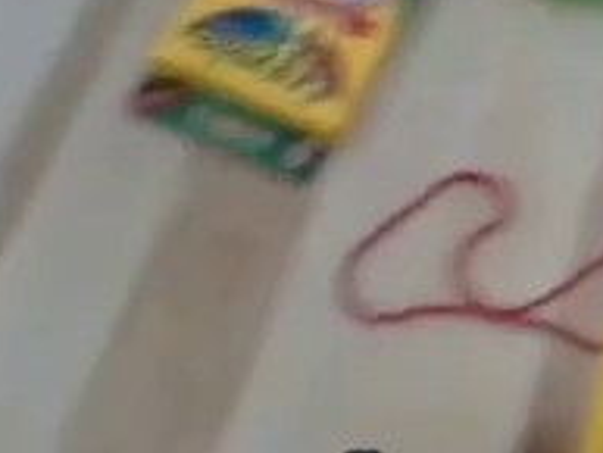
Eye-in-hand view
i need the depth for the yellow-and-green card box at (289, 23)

Roughly 36.8cm

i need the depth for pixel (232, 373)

Roughly 32.0cm

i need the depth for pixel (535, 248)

Roughly 33.6cm

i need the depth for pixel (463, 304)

Roughly 32.8cm

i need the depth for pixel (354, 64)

Roughly 36.0cm

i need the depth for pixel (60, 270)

Roughly 33.8cm

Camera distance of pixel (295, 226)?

Roughly 34.3cm

